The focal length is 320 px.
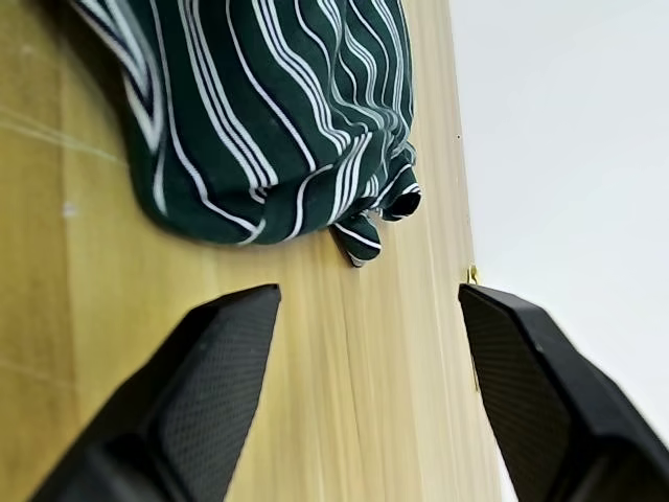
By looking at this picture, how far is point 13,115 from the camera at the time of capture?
0.082m

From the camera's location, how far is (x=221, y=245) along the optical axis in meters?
0.132

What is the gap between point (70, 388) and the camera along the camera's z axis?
0.089 m

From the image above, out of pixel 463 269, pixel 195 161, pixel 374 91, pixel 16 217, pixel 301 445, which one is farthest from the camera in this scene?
pixel 463 269

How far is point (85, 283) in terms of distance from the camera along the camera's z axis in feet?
0.306

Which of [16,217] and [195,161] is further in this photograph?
[195,161]

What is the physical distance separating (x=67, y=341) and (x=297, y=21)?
5.49 inches

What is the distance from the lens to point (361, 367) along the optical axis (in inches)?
9.17

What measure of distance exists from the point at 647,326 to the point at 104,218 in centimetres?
71.6

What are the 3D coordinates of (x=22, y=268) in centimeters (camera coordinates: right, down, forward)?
(-8.3, 0.0, 8.2)

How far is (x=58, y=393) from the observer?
86mm

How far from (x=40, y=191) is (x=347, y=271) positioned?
0.170 m

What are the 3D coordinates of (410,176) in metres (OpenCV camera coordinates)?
(0.056, -0.071, 0.246)

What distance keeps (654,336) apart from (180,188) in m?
0.704

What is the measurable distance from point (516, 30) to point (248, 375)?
2.484 ft

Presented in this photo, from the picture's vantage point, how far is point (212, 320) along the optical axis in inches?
2.68

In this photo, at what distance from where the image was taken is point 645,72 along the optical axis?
496mm

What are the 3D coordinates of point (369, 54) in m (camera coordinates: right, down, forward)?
(0.022, -0.150, 0.224)

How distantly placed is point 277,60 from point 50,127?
3.01 inches

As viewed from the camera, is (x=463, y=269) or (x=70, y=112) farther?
(x=463, y=269)

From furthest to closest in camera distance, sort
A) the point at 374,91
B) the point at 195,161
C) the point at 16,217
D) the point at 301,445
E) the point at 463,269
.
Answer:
1. the point at 463,269
2. the point at 374,91
3. the point at 301,445
4. the point at 195,161
5. the point at 16,217

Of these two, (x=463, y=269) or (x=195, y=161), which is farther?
(x=463, y=269)

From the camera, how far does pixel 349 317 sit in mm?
226
